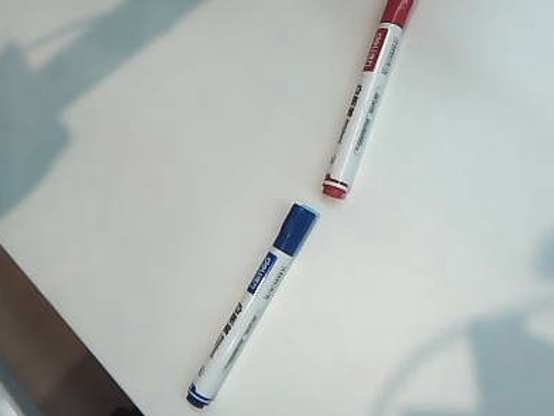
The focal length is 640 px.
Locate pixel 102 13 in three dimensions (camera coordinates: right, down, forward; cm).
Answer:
(-13.4, -15.0, 48.6)

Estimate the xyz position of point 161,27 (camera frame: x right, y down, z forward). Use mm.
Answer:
(-85, -133, 469)

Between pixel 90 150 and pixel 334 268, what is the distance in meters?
0.203

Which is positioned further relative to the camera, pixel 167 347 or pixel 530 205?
pixel 167 347

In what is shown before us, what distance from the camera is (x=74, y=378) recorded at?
4.333 ft

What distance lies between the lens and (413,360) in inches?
15.19

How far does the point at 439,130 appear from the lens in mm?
402

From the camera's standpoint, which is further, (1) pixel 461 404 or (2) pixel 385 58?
(2) pixel 385 58

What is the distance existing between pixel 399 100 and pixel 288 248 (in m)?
0.117

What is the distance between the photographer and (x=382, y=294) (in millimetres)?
397

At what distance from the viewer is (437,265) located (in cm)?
39.0

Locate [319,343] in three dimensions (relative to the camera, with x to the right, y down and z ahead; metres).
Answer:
(0.026, 0.084, 0.402)

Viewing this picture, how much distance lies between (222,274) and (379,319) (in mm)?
106

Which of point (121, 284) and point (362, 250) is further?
point (121, 284)

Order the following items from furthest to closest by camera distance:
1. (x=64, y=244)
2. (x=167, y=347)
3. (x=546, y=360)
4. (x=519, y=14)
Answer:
(x=64, y=244) → (x=167, y=347) → (x=519, y=14) → (x=546, y=360)

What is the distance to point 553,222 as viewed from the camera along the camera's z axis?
37.7 cm

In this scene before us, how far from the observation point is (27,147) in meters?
0.486

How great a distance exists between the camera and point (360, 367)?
15.49 inches

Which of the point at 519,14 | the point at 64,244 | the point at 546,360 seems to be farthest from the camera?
the point at 64,244

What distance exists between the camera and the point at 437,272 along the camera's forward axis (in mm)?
390

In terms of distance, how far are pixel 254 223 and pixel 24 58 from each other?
0.239m

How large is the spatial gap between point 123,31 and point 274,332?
25.1 cm

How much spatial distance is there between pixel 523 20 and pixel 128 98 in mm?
267
